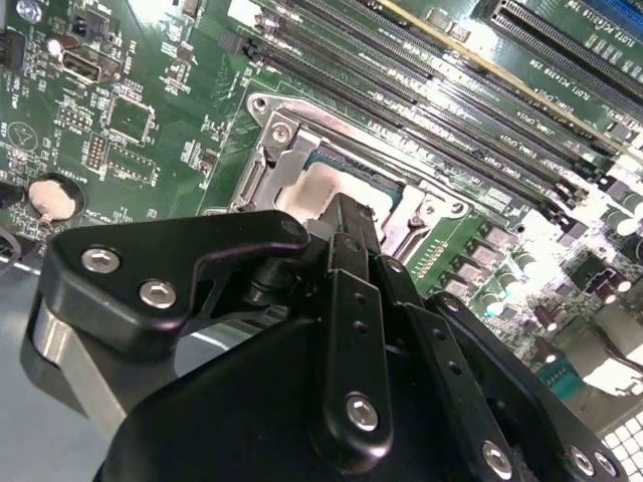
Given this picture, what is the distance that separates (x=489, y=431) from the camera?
0.233 feet

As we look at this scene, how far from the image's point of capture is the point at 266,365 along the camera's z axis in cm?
7.2

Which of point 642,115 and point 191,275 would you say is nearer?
point 191,275

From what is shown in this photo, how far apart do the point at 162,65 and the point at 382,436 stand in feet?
0.50

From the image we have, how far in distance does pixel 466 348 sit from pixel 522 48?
0.11 m

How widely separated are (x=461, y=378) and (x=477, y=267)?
0.11 m

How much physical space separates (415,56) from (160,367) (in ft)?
0.44

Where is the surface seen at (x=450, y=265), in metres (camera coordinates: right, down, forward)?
(0.063, 0.013, 0.192)

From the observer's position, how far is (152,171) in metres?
0.17

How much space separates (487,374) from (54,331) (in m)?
0.10

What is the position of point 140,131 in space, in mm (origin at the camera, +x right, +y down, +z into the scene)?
(-75, -45, 166)

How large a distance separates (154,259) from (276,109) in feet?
0.32

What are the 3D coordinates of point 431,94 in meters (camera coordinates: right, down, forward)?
(0.043, -0.055, 0.152)

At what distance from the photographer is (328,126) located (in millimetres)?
159

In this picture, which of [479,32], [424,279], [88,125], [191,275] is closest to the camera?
[191,275]

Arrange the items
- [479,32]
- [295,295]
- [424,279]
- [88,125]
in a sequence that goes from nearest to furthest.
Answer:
[295,295], [479,32], [88,125], [424,279]

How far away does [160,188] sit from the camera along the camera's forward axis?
7.01 inches

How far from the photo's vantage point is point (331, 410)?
61 mm

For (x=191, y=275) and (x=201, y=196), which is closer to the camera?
(x=191, y=275)

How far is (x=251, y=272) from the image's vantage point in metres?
0.10

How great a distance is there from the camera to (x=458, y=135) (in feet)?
0.52

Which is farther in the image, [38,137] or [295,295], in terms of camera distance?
[38,137]

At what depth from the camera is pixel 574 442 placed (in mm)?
82
